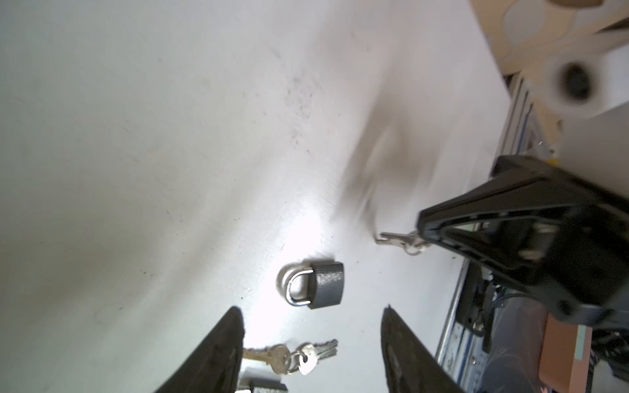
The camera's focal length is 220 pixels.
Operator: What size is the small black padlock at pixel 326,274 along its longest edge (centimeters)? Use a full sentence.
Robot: Physically, the small black padlock at pixel 326,274 is about 4.6 cm in length.
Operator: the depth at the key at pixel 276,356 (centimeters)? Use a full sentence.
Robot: In this image, the depth of the key at pixel 276,356 is roughly 16.1 cm.
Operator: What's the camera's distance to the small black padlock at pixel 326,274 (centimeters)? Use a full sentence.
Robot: The small black padlock at pixel 326,274 appears at a camera distance of 17.1 cm.
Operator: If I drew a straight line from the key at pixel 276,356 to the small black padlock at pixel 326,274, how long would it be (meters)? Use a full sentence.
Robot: Between the key at pixel 276,356 and the small black padlock at pixel 326,274, the distance is 0.066 m.
